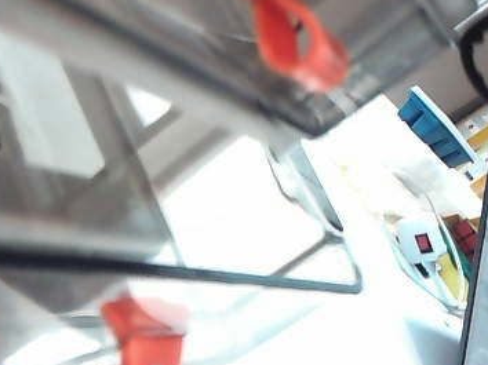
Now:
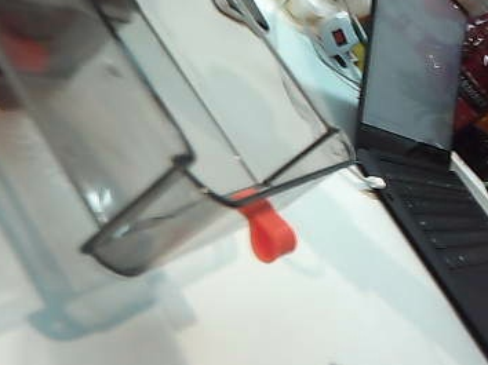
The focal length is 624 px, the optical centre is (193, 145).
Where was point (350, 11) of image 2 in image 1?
[435, 211]
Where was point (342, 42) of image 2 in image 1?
[427, 249]
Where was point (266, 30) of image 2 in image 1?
[340, 232]
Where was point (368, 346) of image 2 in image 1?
out of view
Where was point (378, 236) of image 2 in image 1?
out of view
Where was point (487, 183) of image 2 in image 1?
out of view
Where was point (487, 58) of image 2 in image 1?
out of view
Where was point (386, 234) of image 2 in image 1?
out of view
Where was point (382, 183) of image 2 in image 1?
out of view
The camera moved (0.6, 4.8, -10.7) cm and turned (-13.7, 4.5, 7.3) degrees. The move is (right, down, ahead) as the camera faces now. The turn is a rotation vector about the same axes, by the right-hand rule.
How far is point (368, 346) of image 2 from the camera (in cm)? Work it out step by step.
Match in image 1: out of view, so can't triangulate
Depth by eye ≈ 36.9 cm
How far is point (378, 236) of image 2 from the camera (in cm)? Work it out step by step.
Match in image 1: out of view, so can't triangulate
Depth by eye ≈ 49.5 cm
